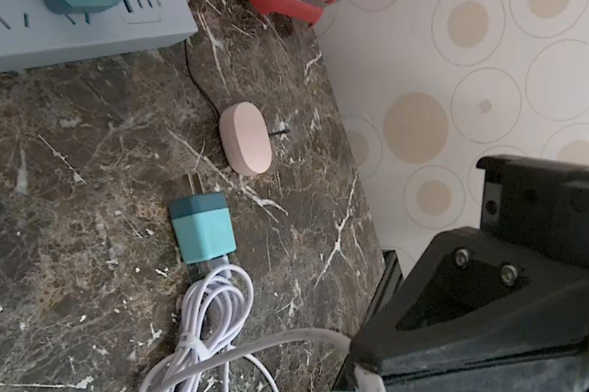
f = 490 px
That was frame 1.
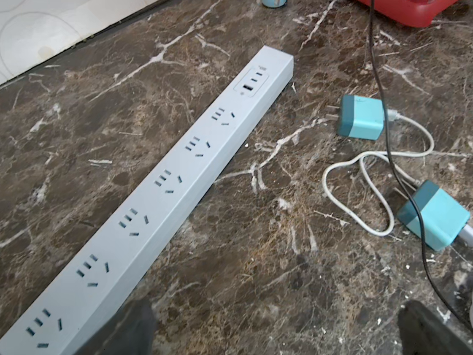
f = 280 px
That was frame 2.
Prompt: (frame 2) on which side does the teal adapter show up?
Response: right

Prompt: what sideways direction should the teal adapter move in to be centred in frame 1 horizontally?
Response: right

